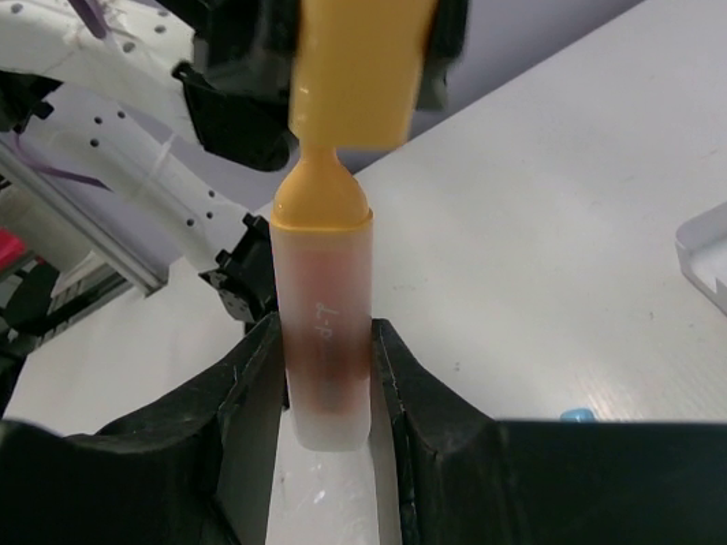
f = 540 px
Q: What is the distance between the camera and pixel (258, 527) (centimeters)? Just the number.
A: 10.4
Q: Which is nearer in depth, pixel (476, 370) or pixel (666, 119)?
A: pixel (476, 370)
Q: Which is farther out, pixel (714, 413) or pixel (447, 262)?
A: pixel (447, 262)
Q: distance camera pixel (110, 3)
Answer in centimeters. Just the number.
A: 32.2
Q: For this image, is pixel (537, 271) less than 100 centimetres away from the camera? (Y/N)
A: Y.
